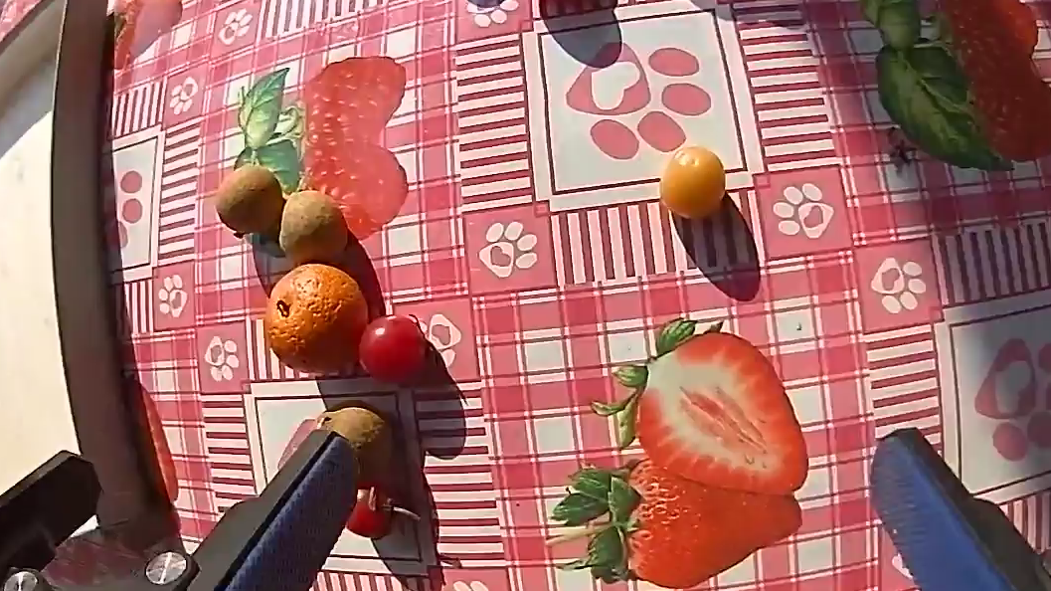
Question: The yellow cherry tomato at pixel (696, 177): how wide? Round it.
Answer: 2 centimeters

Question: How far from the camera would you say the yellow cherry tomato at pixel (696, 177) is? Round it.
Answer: 18 centimeters

